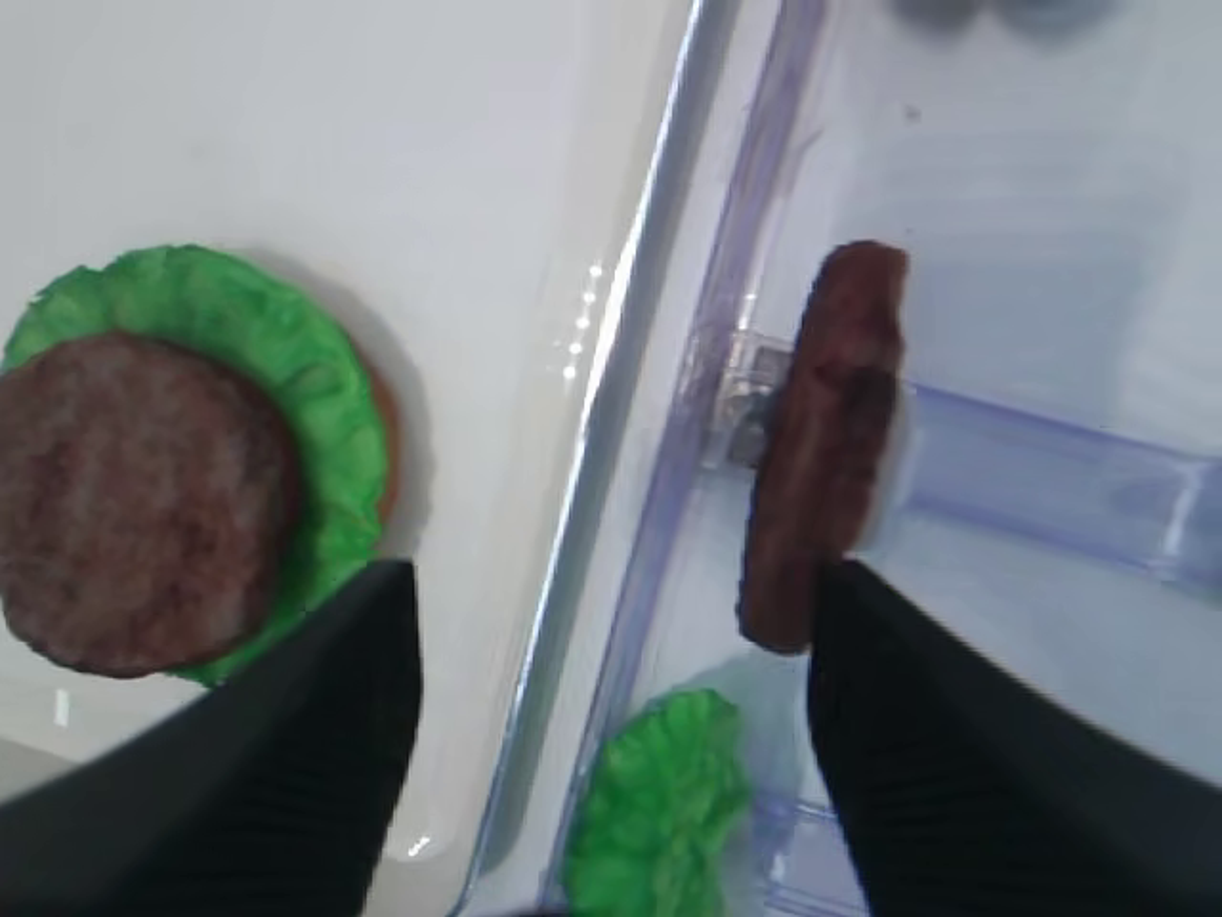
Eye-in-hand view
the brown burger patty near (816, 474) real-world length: 0.086 m
